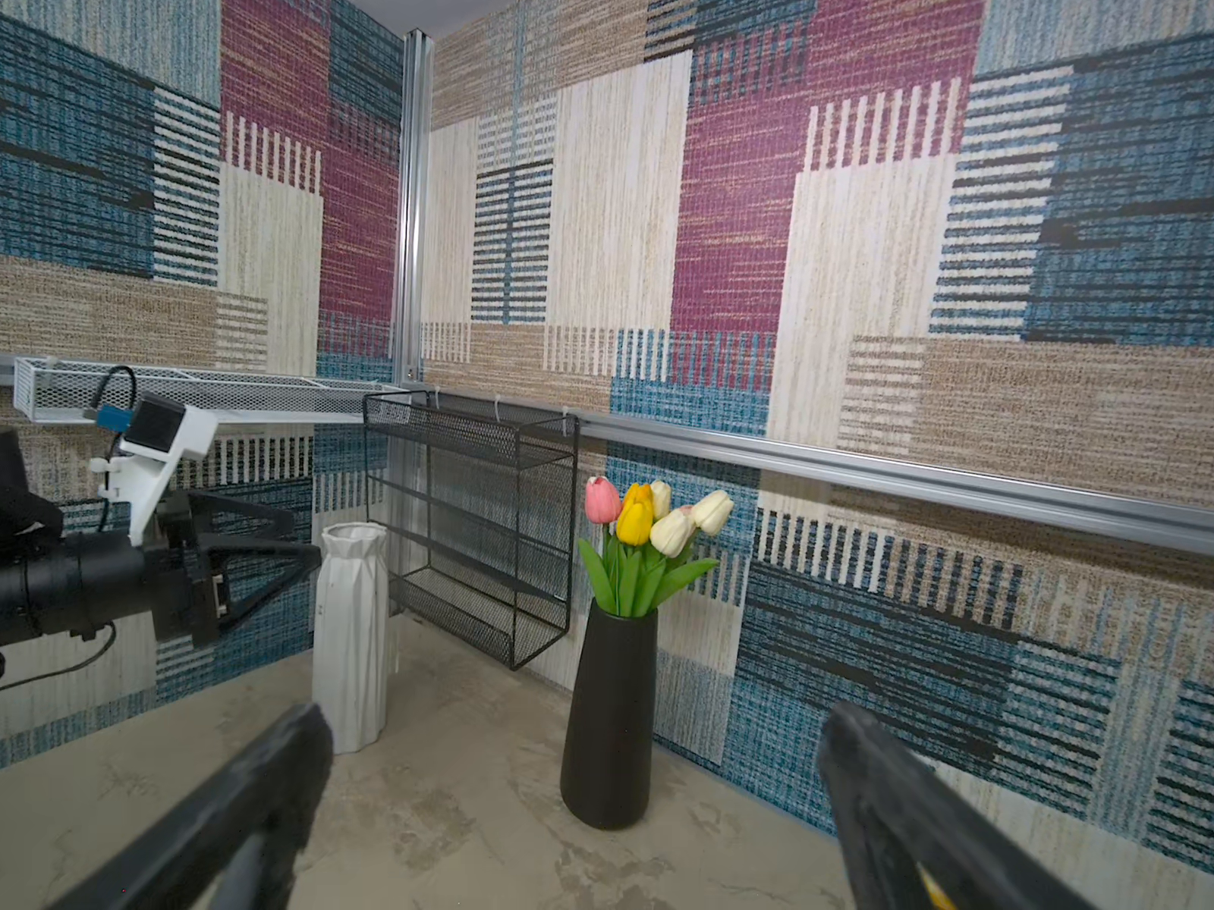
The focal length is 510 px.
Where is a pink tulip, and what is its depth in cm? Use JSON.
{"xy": [600, 500], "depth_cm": 51.8}
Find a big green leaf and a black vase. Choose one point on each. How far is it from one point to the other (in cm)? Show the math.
Big green leaf: at (585, 547), depth ≈ 52.4 cm
Black vase: at (610, 718), depth ≈ 51.8 cm
Difference in the image plane ≈ 16.2 cm
Depth difference = 52.4 − 51.8 = 0.6 cm
Straight-line distance = √(difference in the image plane² + depth difference²) = √(16.2² + 0.6²) = 16.2 cm
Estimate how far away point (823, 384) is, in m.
0.56
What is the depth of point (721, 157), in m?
0.59
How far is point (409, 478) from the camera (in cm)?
93.0
